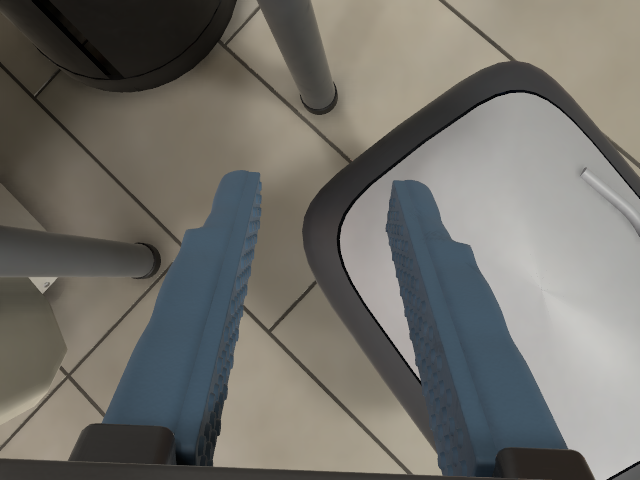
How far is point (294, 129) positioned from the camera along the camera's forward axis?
3.066 ft

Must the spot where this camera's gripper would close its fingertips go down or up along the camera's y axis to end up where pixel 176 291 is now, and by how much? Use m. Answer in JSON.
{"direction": "down", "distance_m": 0.022}

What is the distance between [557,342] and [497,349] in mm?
293

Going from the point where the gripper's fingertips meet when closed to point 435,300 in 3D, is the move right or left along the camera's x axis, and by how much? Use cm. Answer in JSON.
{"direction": "right", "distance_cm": 2.2}

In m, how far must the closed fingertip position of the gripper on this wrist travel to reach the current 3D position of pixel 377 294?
0.24

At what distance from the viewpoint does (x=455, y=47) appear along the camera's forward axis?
0.91 metres

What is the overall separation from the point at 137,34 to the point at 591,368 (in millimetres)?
761

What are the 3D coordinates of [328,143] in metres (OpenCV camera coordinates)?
(0.014, -0.162, 0.928)

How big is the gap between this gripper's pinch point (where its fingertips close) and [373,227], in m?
0.23

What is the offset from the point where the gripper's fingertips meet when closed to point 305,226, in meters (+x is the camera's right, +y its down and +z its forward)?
(-0.013, 0.001, 0.266)

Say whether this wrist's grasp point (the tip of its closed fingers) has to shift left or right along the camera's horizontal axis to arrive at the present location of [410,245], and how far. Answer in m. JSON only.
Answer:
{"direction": "right", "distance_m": 0.020}

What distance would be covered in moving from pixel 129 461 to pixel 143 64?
92.4cm

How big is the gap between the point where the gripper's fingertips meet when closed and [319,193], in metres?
0.27

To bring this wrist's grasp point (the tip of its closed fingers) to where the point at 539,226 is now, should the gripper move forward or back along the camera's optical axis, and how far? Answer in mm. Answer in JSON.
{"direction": "forward", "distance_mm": 199}

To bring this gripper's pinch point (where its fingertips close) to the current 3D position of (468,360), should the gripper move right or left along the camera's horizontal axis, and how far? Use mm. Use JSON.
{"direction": "right", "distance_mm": 24}

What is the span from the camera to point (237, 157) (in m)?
0.94

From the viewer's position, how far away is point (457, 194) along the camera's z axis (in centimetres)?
37.4

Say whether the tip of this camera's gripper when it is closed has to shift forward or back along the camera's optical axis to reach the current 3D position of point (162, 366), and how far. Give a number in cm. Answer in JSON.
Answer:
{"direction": "back", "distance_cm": 8.0}

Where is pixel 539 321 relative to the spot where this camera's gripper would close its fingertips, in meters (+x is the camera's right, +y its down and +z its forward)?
(0.143, 0.065, 0.194)

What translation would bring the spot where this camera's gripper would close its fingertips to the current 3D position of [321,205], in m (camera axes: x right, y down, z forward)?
(0.000, -0.014, 0.254)
